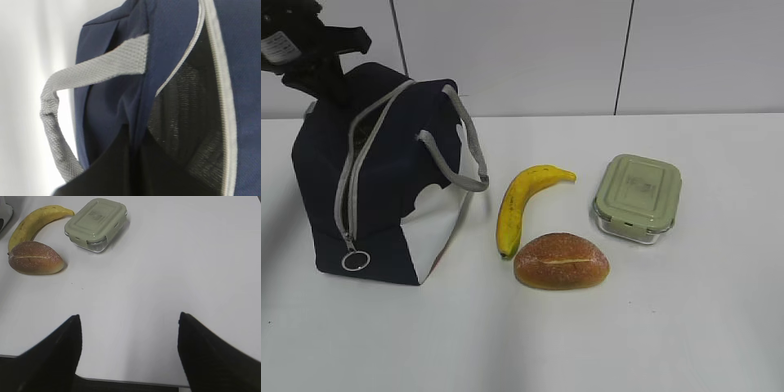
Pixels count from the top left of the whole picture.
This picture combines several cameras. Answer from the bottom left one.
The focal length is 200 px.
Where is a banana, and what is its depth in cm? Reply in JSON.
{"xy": [34, 220], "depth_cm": 49.5}
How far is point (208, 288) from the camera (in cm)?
39.5
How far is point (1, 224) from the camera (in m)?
0.497
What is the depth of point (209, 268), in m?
0.425
